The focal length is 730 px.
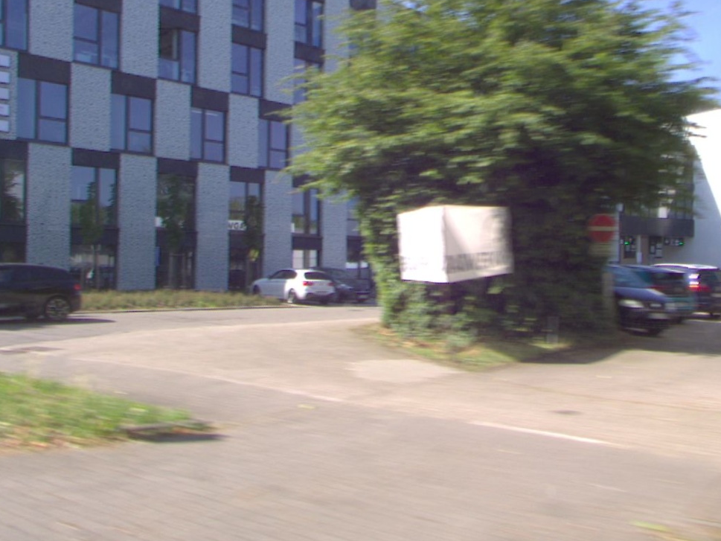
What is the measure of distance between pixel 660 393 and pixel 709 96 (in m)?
7.40

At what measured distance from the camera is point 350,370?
413 inches

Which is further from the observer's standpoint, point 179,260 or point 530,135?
point 179,260

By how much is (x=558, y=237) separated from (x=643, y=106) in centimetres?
305

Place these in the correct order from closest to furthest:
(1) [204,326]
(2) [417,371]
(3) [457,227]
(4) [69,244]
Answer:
(2) [417,371] < (3) [457,227] < (1) [204,326] < (4) [69,244]

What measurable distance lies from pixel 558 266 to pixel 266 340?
252 inches

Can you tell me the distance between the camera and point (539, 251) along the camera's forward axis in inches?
554

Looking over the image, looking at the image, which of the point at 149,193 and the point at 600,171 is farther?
the point at 149,193

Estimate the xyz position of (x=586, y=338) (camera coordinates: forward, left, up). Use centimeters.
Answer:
(1416, -449, -130)

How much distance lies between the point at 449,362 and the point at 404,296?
3.80 meters

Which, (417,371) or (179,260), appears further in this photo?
(179,260)

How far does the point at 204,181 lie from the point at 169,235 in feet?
16.9

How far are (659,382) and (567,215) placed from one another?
4891mm

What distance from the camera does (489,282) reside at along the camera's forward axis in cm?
1488

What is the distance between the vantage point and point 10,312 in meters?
18.9

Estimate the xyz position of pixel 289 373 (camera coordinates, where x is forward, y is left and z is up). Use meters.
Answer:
(10.15, 0.95, -1.35)

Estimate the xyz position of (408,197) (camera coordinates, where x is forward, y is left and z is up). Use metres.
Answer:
(14.54, -0.98, 1.41)

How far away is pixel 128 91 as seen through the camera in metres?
36.4

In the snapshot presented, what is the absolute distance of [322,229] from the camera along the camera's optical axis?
44.1 meters

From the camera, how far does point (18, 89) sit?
33.2 m

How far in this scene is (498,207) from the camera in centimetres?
1330

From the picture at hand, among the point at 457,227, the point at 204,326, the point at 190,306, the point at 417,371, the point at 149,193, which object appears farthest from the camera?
the point at 149,193

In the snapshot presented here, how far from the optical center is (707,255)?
75572 millimetres
